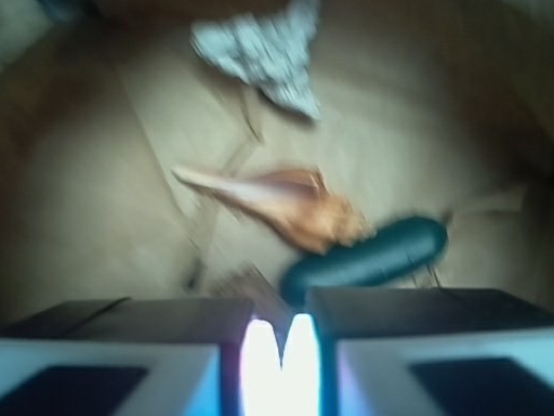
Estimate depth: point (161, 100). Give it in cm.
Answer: About 16.2 centimeters from the camera.
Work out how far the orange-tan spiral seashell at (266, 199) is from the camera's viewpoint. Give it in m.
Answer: Somewhere near 0.153 meters.
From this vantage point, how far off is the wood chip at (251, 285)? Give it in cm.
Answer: Roughly 16.3 centimeters from the viewpoint.
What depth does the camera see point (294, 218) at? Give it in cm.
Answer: Its depth is about 14.9 centimeters.
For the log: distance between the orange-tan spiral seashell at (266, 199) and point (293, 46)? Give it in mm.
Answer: approx 64 millimeters
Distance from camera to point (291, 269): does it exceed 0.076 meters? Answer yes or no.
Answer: yes
